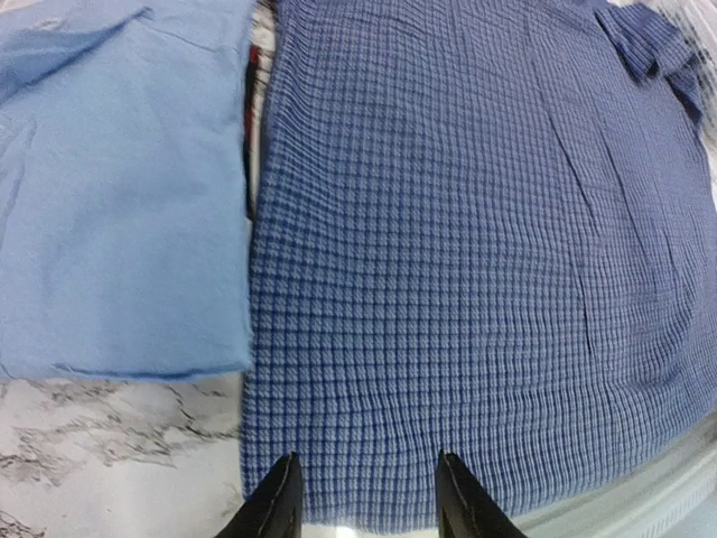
The distance from the fingertips to the navy cloth at 484,251 is 186mm.
